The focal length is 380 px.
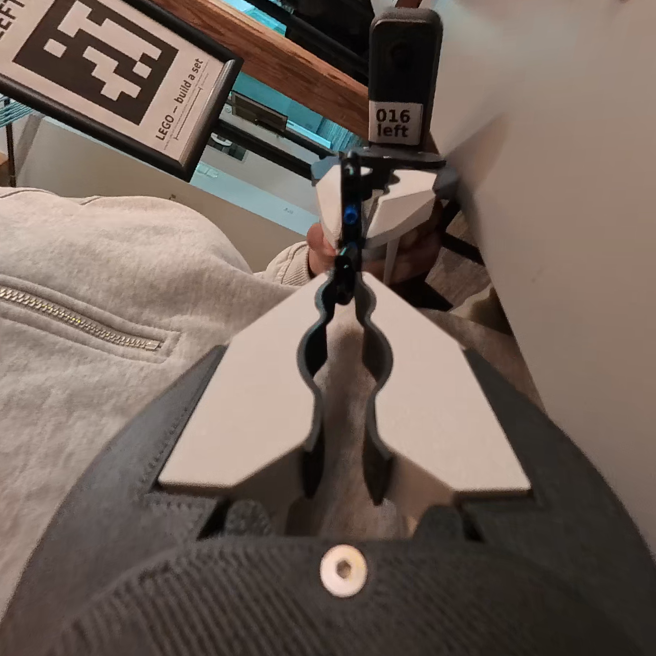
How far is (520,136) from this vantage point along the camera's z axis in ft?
0.665

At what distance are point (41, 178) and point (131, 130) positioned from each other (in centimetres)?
418.9

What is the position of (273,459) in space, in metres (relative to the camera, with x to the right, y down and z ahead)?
(-0.009, 0.023, 0.070)

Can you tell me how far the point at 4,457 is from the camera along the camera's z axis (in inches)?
6.18

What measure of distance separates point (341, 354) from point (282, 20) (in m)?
0.803

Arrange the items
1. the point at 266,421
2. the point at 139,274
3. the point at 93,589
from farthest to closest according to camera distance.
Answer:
1. the point at 139,274
2. the point at 266,421
3. the point at 93,589

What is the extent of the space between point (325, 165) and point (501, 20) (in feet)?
0.656

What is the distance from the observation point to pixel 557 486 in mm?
64

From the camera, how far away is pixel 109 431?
17.3cm

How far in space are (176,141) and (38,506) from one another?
1.776ft

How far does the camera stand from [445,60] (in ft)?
1.195

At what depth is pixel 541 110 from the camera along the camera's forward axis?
0.192 meters

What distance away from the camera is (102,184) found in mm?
3653

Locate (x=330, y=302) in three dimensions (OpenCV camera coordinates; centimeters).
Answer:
(0.1, -0.9, 12.5)

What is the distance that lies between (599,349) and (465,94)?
25.8 centimetres

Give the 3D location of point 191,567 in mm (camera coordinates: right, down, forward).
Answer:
(-18, 31, 53)

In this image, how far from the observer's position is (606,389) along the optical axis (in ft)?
0.379

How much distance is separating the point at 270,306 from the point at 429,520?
20.0 centimetres

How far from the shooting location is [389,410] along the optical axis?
0.078 metres

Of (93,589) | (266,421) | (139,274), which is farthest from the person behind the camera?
(139,274)

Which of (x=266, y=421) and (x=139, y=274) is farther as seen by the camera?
(x=139, y=274)

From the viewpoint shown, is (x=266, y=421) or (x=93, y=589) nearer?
(x=93, y=589)
